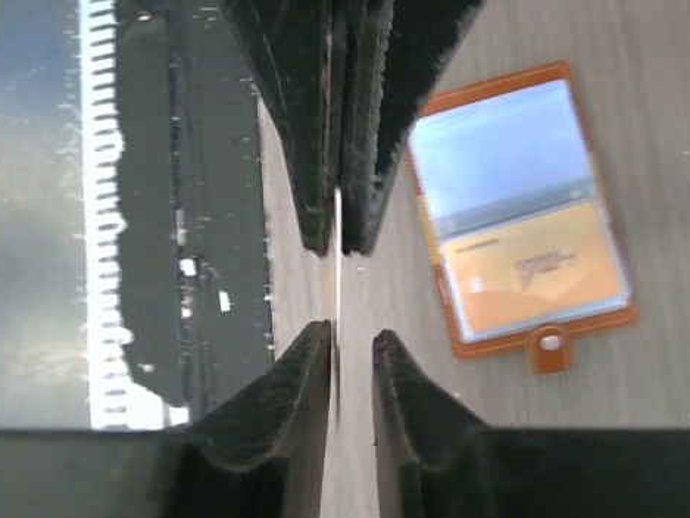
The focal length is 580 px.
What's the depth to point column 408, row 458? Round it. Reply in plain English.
Estimated at 6 cm.
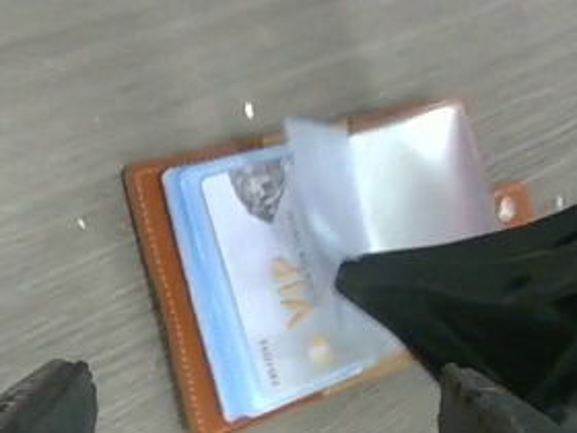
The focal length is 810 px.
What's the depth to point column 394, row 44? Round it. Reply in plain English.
Estimated at 36 cm.
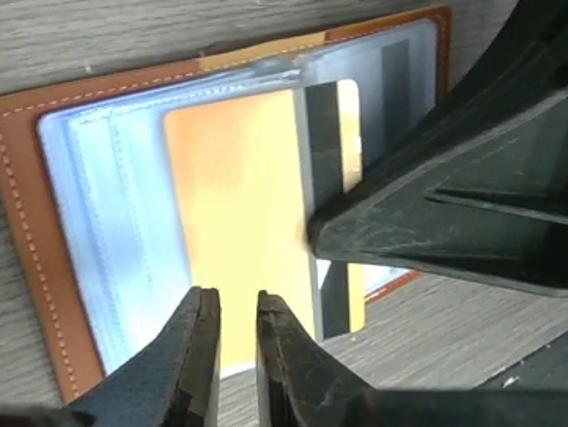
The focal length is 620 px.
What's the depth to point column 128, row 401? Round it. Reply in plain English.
Estimated at 8 cm.
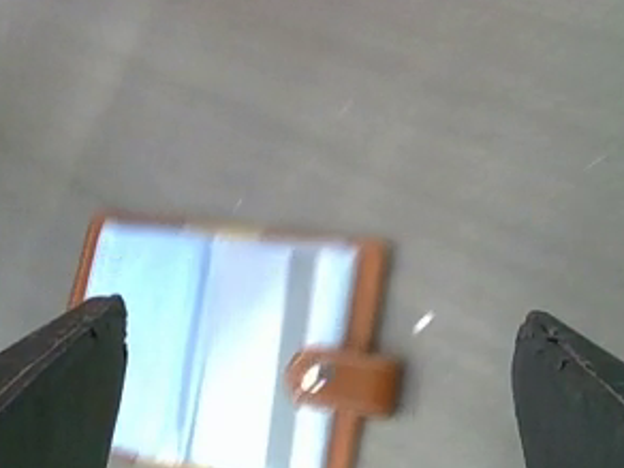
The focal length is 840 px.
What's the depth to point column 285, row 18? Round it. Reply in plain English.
Estimated at 37 cm.
